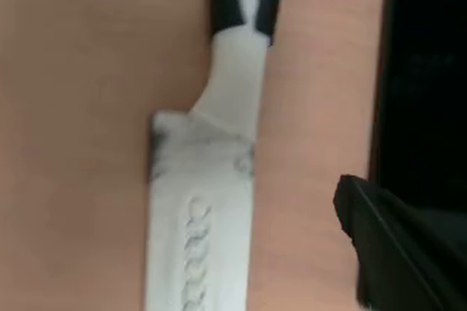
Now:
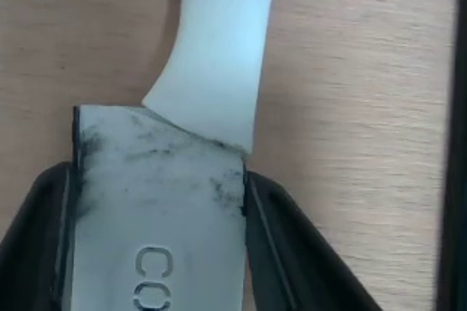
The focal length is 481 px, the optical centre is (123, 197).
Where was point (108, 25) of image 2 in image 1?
[165, 65]
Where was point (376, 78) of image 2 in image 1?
[327, 102]
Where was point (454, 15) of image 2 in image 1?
[375, 66]
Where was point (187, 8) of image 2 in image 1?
[214, 57]
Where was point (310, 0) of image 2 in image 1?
[287, 54]
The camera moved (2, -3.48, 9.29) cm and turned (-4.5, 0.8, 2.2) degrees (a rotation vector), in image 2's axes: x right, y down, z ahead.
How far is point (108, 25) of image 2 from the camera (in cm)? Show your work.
In image 1: (165, 65)
Lens distortion: small
Without the rotation = (165, 65) rotated by (4.5, -0.8, -2.2) degrees = (153, 22)
Shift in x = 153 − 108 = 45 px
Pixels from centre = 153 − 123 = 30 px
Depth = (focal length × move right − pixels from centre × move ahead) ÷ shift = (481 × 2 − 30 × 9.29) ÷ 45 = (962 − 278.7) ÷ 45 = 683.3 ÷ 45 = 15.2 cm
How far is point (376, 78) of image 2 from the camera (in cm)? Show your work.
In image 1: (327, 102)
Lens distortion: small
Without the rotation = (327, 102) rotated by (4.5, -0.8, -2.2) degrees = (318, 55)
Shift in x = 318 − 376 = -58 px
Pixels from centre = 318 − 123 = 195 px
Depth = (focal length × move right − pixels from centre × move ahead) ÷ shift = (481 × 2 − 195 × 9.29) ÷ (-58) = (962 − 1811.55) ÷ (-58) = -849.55 ÷ (-58) = 14.6 cm
